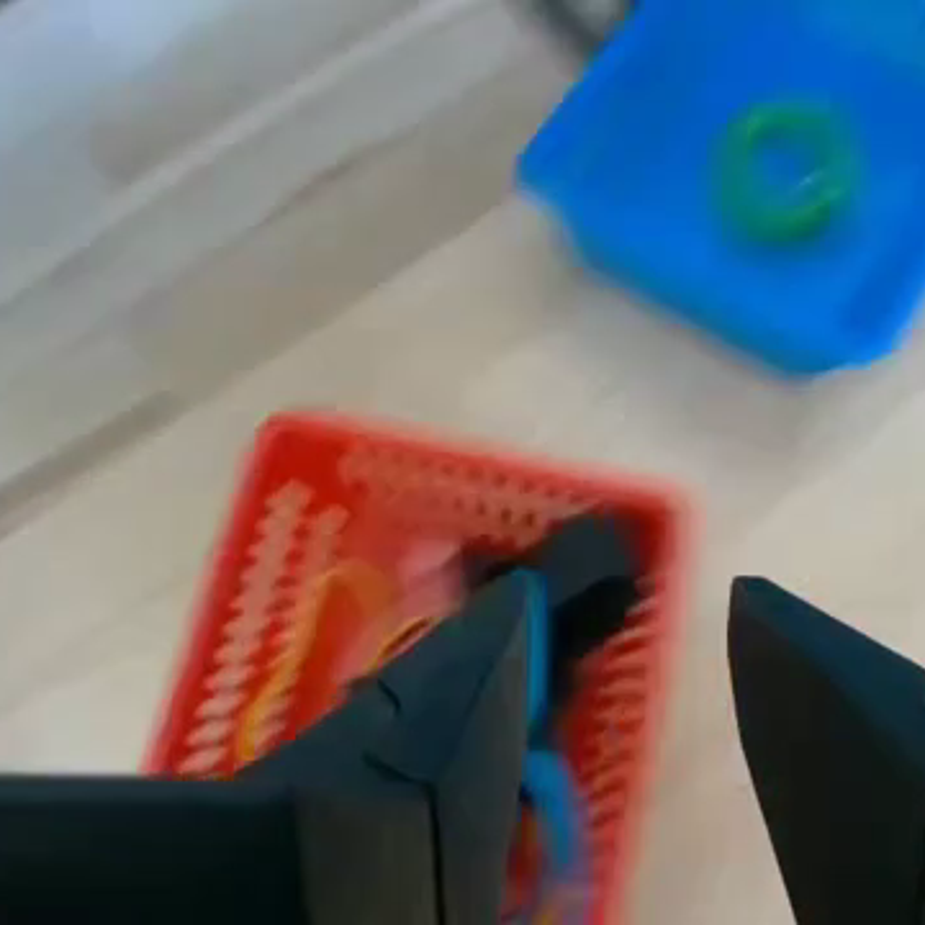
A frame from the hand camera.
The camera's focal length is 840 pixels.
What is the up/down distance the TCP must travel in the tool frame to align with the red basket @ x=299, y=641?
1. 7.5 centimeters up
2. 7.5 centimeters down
2
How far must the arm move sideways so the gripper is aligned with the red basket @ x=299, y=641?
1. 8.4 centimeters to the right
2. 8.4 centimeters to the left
2
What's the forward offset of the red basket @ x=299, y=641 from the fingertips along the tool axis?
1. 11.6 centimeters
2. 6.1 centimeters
1
